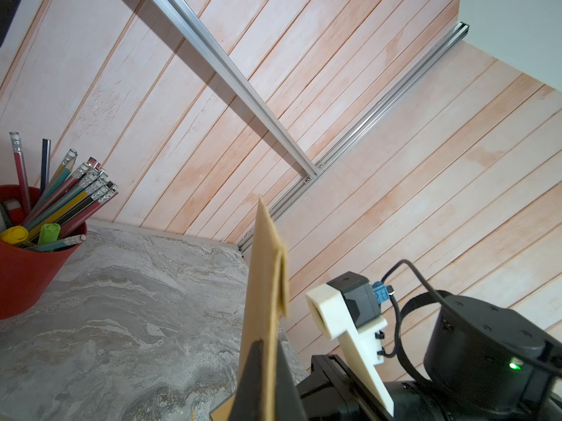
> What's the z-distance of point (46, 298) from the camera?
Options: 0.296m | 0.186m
0.296m
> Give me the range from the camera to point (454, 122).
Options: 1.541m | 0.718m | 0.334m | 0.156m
0.718m
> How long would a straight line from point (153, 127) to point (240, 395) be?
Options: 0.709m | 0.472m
0.472m
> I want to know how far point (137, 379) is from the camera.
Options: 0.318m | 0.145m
0.318m
